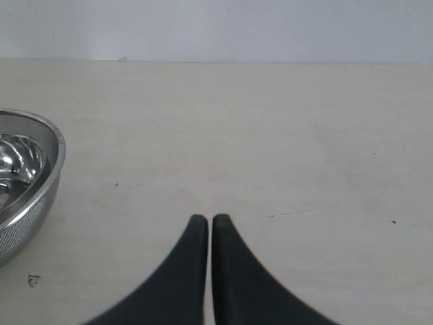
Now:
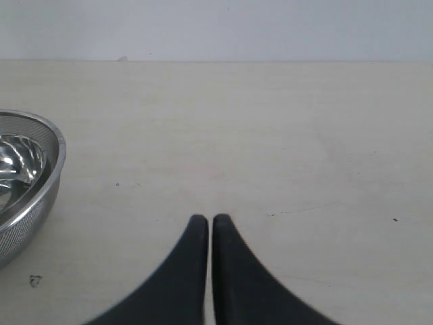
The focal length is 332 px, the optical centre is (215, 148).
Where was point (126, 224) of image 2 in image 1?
[125, 224]
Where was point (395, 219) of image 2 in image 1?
[393, 222]
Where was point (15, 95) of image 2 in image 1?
[14, 95]
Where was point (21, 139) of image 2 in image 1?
[20, 138]
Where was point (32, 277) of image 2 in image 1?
[30, 277]
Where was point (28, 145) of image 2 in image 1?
[27, 145]
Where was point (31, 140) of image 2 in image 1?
[31, 139]
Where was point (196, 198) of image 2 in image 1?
[195, 199]
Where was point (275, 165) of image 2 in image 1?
[274, 167]
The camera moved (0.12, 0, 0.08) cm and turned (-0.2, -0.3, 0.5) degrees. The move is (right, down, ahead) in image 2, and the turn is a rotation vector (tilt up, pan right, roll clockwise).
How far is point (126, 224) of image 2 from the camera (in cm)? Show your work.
Match in image 1: (125, 224)
Lens distortion: small
Corrected for the turn = (125, 224) rotated by (0.2, 0.3, -0.5) degrees = (128, 223)
Parallax in x = 128 − 126 = 2 px, too small to triangulate
Depth ≈ 33.7 cm
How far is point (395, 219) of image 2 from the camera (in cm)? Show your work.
Match in image 1: (393, 222)
Lens distortion: small
Corrected for the turn = (393, 222) rotated by (0.2, 0.3, -0.5) degrees = (396, 219)
Parallax in x = 396 − 395 = 1 px, too small to triangulate
Depth ≈ 33.5 cm
